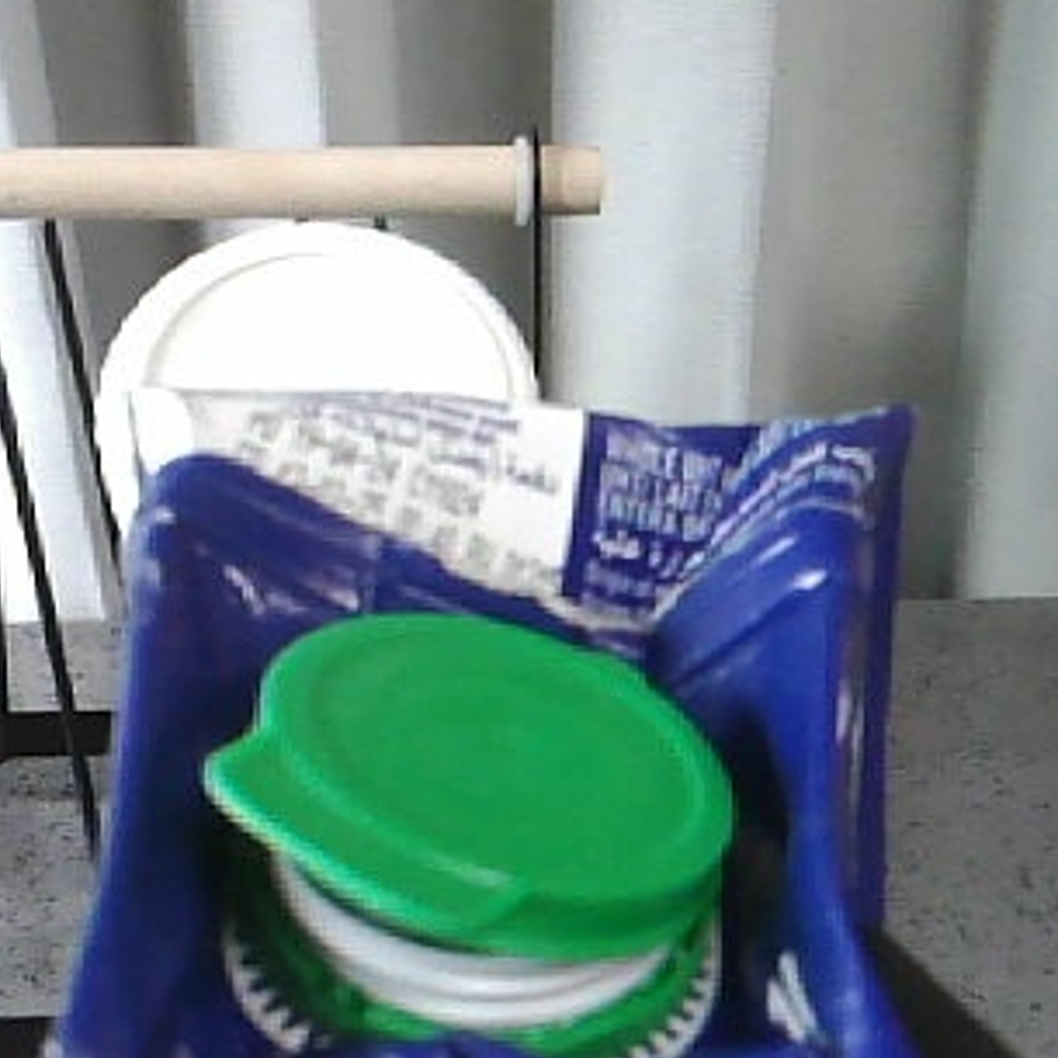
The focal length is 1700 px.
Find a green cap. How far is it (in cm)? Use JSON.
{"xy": [480, 782], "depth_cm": 10.1}
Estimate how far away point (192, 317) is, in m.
0.29
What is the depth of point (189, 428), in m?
0.13
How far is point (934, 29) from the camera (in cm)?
49.5
